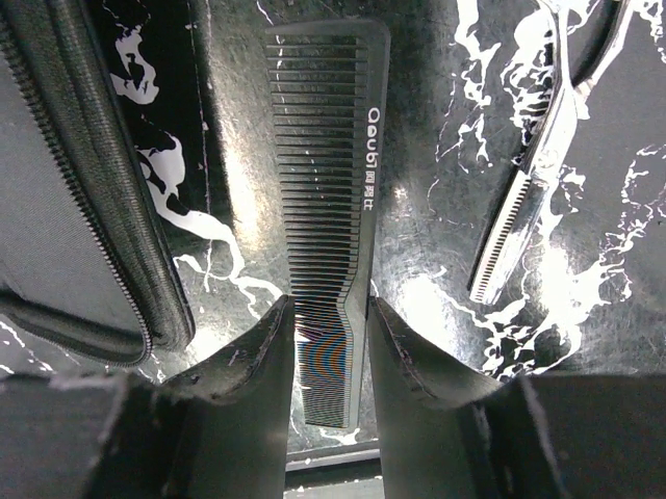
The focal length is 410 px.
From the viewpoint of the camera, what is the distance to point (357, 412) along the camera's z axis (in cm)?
19.3

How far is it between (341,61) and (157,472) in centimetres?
9.0

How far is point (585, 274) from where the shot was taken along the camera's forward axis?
0.180 meters

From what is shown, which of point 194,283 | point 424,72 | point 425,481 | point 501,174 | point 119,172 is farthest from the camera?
point 194,283

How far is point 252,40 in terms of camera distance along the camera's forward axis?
127mm

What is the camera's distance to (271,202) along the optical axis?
0.525ft

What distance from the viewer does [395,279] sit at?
182mm

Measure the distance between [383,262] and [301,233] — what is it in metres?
0.059

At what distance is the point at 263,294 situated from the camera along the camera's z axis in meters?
0.187

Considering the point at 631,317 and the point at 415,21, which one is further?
the point at 631,317

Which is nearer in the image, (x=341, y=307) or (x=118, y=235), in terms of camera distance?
(x=118, y=235)

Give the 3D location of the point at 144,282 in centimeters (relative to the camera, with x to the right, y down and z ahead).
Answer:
(-6.2, 0.9, 13.1)

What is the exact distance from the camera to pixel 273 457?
0.088 metres

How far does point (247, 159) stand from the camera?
15.0 centimetres

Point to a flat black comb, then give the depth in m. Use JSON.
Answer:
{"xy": [328, 188], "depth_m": 0.117}

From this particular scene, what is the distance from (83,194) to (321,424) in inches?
5.87

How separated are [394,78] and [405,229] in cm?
5.9

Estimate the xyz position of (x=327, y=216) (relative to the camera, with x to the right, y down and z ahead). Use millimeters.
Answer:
(-3, -11, 123)
